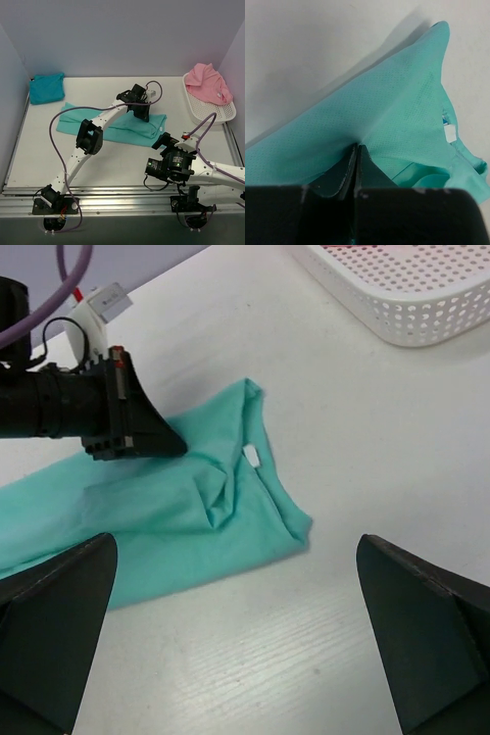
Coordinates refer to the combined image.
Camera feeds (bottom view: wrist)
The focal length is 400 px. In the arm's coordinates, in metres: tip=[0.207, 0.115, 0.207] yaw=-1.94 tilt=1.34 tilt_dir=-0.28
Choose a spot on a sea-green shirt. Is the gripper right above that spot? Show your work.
Sea-green shirt: pixel (167, 525)
Where the gripper would land: (320, 618)
Offset right in the image ≈ -0.143 m
Offset up in the image ≈ 0.096 m
Image right, in the arm's axes = (cos(yaw), sin(yaw)) = (cos(-1.94), sin(-1.94)) = (-0.361, -0.933)
Image up, in the arm's axes = (-sin(yaw), cos(yaw)) = (0.933, -0.361)
Move = offset right * image right + offset up * image up = -0.143 * (-0.361, -0.933) + 0.096 * (0.933, -0.361) = (0.141, 0.099) m
New position = tip + move = (0.207, 0.115) + (0.141, 0.099) = (0.348, 0.214) m
Length of the move = sqrt(0.141^2 + 0.099^2) = 0.172 m
Lined up (within 0.02 m)? 0.172 >= 0.02, so no
